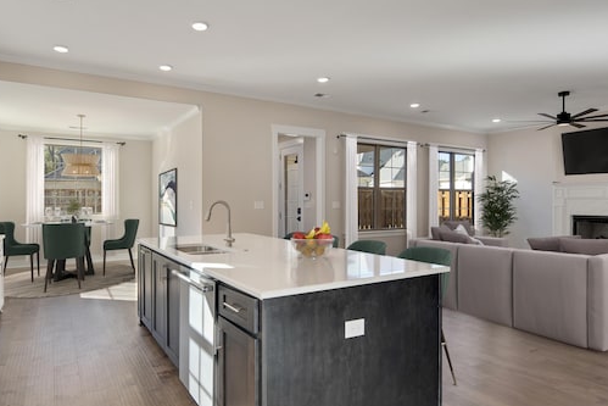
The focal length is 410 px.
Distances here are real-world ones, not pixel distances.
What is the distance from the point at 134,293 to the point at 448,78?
197 inches

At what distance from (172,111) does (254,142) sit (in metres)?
1.30

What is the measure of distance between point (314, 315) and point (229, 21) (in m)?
2.88

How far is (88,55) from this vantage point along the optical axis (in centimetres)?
438

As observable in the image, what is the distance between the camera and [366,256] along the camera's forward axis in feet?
9.24

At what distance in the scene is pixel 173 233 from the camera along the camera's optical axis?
7050 mm

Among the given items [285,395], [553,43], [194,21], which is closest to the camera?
[285,395]

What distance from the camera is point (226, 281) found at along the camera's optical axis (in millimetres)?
2002

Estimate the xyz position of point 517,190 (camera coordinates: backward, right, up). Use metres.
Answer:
(-9.00, 4.44, 0.24)

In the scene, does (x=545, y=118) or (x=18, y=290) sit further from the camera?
(x=545, y=118)

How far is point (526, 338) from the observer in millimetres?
3823

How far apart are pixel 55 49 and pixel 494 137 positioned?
8.64m

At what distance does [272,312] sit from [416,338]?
91 centimetres

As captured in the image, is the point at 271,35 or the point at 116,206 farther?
the point at 116,206

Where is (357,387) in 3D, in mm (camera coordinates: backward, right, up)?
(-2012, 259, -903)

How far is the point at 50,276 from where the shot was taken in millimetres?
5579

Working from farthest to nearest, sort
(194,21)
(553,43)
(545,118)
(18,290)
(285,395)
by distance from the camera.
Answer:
1. (545,118)
2. (18,290)
3. (553,43)
4. (194,21)
5. (285,395)

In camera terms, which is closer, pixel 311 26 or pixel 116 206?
pixel 311 26

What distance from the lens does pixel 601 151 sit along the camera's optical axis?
25.1ft

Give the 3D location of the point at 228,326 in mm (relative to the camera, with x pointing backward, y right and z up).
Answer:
(-1995, -376, -610)

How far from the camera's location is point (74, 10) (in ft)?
11.0

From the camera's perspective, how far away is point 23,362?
9.81 feet

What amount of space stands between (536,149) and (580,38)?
16.0 ft
